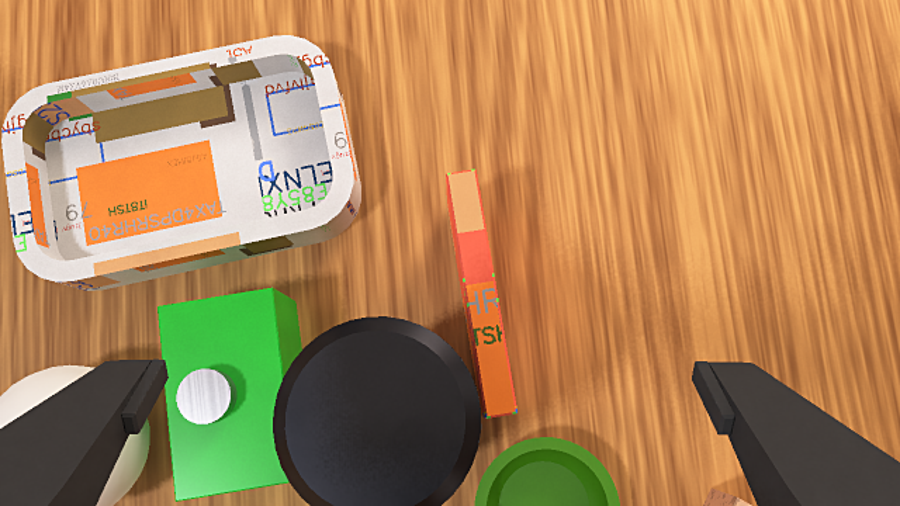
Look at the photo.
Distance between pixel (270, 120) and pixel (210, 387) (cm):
12.4
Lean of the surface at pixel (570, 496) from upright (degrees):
90
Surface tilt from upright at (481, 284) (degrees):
90
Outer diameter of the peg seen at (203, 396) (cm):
1.9
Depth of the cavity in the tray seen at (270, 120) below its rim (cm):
1.8
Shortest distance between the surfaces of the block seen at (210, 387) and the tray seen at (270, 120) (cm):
2.1
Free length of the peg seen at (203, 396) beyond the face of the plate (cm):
0.8
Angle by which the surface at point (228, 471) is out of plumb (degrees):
90
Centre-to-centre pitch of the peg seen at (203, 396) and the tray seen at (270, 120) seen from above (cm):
10.1
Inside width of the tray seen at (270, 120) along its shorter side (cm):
6.9
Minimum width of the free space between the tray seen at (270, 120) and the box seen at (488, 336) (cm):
3.8
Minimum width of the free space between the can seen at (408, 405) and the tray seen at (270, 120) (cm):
5.5
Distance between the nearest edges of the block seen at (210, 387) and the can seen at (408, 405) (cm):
1.4
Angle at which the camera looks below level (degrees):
79
